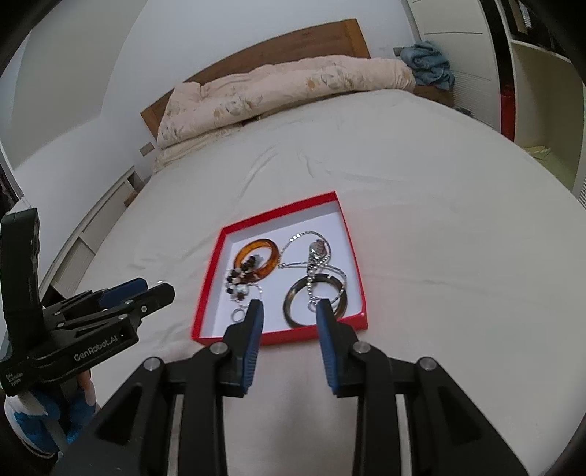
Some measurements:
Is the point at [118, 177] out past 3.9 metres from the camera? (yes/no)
No.

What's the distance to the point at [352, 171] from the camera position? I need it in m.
0.432 metres.

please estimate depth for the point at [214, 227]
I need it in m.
0.468 metres.

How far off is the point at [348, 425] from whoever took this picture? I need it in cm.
15.1 centimetres.

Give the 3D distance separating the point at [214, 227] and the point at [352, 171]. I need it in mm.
315 millimetres.

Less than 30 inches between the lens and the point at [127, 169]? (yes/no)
No.

